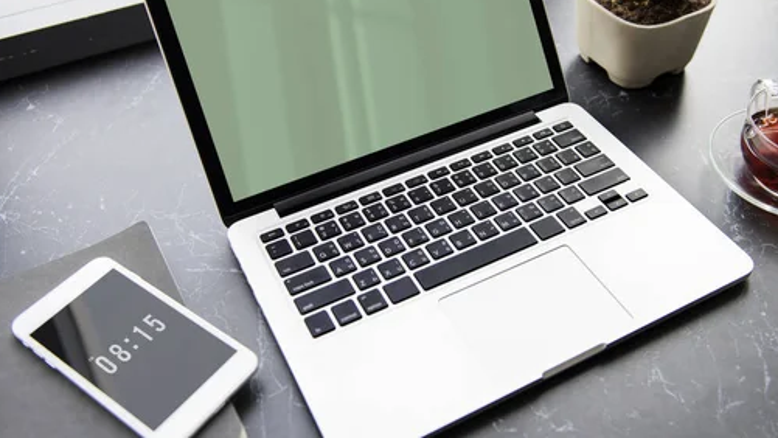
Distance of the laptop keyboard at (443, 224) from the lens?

Approximately 88.4 centimeters

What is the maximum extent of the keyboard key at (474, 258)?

Approximately 8.7 centimeters

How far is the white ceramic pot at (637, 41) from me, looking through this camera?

Approximately 99.1 centimeters

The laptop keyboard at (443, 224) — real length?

Approximately 25.0 centimeters

